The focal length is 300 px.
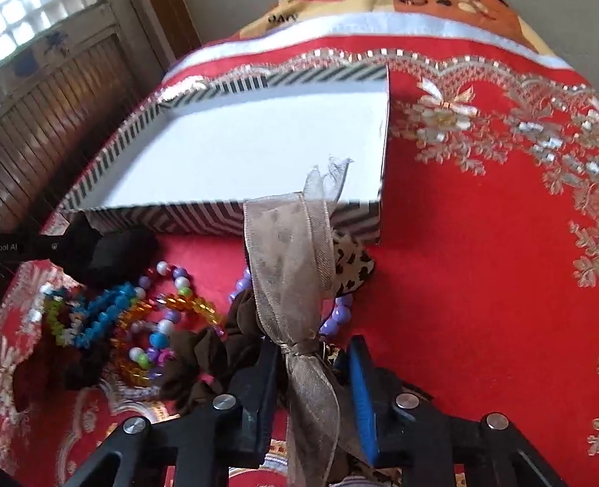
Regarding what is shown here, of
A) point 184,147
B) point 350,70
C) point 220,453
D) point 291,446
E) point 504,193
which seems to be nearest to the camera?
point 220,453

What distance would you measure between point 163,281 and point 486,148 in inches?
11.02

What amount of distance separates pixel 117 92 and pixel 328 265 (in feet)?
2.40

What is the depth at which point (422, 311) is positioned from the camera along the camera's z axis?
0.472ft

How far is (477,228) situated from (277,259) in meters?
0.14

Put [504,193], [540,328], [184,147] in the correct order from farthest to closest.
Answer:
[184,147] > [504,193] > [540,328]

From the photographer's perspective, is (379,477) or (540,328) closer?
(379,477)

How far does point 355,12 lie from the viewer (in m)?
0.34

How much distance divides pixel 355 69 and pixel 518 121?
0.19 meters

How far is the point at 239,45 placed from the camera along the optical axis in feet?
1.34

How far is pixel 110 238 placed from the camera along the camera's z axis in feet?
0.66

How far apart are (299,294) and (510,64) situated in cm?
40.3

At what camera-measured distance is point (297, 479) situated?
83 mm

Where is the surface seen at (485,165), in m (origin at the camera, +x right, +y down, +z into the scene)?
(0.148, -0.065, 0.202)

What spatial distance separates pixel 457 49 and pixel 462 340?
36.1 centimetres

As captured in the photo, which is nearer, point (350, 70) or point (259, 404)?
point (259, 404)

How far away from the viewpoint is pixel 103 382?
15.5 centimetres

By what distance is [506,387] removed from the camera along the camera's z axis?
0.11m

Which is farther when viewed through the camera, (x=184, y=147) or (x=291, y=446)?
(x=184, y=147)

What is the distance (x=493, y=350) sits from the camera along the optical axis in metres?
0.12

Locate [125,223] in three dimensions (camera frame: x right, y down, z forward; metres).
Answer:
(-0.150, -0.020, 0.228)

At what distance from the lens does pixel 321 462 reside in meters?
0.08

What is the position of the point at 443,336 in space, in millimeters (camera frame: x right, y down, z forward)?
(72, 45, 133)
